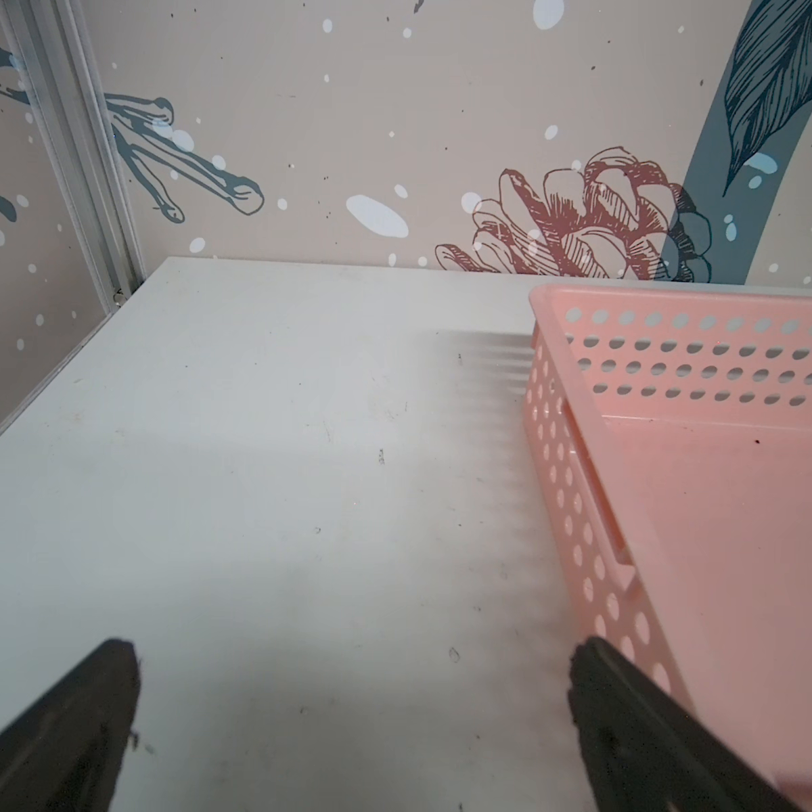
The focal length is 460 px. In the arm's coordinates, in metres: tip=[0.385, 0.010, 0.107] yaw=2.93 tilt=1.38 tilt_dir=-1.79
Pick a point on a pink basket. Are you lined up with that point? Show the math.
Pink basket: at (775, 494)
Going straight down, the gripper lands at: (353, 799)
Offset right in the picture ≈ 0.232 m
Offset up in the picture ≈ 0.121 m
Picture right, in the arm's axes = (cos(yaw), sin(yaw)) = (cos(2.93), sin(2.93)) = (-0.978, 0.210)
Picture up, in the arm's axes = (-sin(yaw), cos(yaw)) = (-0.210, -0.978)
Move = offset right · picture right + offset up · picture up = 0.232 · (-0.978, 0.210) + 0.121 · (-0.210, -0.978) = (-0.252, -0.070) m
Goal = tip + move = (0.385, 0.010) + (-0.252, -0.070) = (0.133, -0.060) m
Distance to move = √((-0.252)² + (-0.070)²) = 0.262 m
Lined up (within 0.02 m)? 0.262 ≥ 0.02, so no
